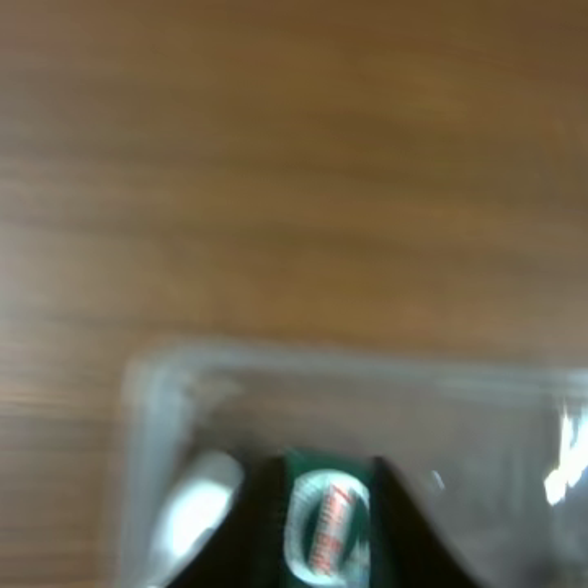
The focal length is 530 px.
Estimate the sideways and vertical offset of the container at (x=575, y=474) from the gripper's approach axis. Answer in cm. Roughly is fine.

Go 16cm right and 18cm down.

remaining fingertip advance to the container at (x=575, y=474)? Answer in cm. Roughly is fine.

Looks like 18cm.

